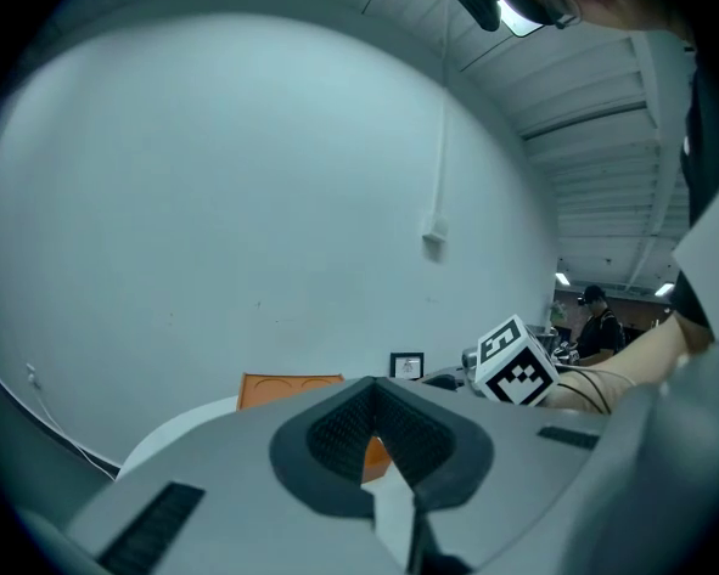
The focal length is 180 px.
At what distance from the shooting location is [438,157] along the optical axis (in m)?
0.635

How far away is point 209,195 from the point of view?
1.261 feet

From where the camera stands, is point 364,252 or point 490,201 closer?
point 364,252

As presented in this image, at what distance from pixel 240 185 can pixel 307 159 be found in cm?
20.1

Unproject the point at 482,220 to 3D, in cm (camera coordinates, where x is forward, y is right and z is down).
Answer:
(76.3, 59.5, -33.0)

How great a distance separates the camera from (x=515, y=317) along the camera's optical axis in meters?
0.170

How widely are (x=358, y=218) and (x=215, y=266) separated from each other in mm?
423

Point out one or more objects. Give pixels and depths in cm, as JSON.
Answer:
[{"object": "box", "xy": [290, 389], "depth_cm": 36.2}]

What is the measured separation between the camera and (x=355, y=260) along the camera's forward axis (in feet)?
1.812

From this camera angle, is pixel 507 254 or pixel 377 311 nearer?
pixel 377 311

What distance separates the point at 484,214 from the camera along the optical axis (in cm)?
76.9

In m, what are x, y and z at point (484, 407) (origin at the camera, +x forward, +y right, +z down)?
(0.058, 0.051, 0.050)

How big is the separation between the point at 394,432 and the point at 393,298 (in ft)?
1.780

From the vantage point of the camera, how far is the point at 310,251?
1.647ft

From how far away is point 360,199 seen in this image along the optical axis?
539mm

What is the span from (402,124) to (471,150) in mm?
436

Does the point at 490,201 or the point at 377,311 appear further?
the point at 490,201

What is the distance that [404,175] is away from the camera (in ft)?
1.921
